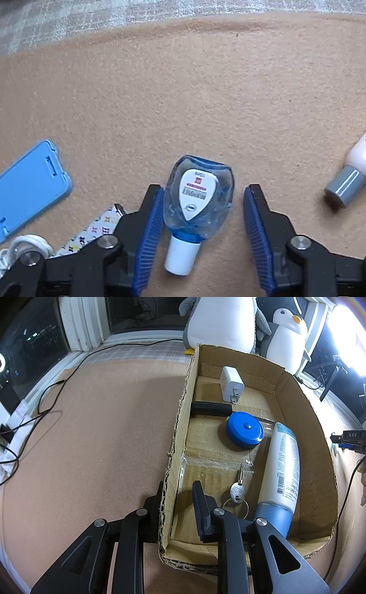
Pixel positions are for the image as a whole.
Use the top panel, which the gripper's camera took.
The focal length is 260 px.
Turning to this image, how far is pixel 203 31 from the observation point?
0.15 metres

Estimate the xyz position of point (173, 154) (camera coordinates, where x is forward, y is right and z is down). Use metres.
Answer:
(0.137, -0.005, 0.003)

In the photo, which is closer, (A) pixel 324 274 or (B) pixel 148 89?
(A) pixel 324 274

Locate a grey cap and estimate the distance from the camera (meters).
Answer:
(345, 186), 0.107 meters

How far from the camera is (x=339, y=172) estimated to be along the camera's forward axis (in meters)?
0.11

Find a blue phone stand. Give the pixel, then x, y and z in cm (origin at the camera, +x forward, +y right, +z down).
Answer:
[24, 190], at (13.9, -9.6, 2.8)

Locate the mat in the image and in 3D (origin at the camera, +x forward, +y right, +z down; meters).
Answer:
(245, 83), at (0.141, 0.034, -0.036)

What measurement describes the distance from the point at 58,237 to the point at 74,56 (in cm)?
11.5

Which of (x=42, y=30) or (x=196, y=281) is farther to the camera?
(x=42, y=30)

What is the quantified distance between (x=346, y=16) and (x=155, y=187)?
0.17 m

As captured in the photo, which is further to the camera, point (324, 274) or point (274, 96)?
point (274, 96)

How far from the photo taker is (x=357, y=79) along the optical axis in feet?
0.43

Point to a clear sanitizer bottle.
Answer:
(199, 204)

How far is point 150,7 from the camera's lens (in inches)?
6.51

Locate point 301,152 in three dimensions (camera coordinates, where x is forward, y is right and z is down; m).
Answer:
(0.128, 0.061, 0.003)

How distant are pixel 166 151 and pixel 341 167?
0.309ft

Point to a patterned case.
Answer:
[93,232]

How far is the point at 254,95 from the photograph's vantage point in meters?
0.14

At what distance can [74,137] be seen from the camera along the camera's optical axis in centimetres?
14.6

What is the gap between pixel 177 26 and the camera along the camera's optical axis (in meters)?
0.15

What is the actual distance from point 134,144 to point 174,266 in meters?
0.07

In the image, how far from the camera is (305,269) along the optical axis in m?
0.07
